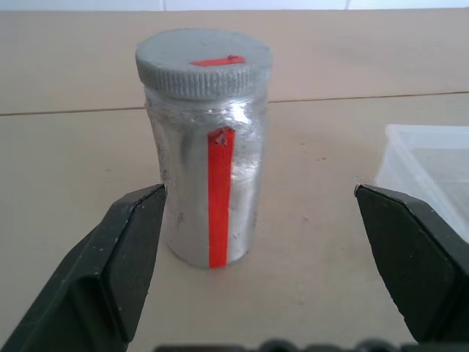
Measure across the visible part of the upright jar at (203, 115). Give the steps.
Physical span ≈ 11.5 cm
Endpoints: (203, 29), (203, 267)
Span in pixels = 267 − 29 = 238 px
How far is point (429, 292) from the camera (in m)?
0.066
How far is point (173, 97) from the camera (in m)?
0.098
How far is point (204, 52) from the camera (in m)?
0.102
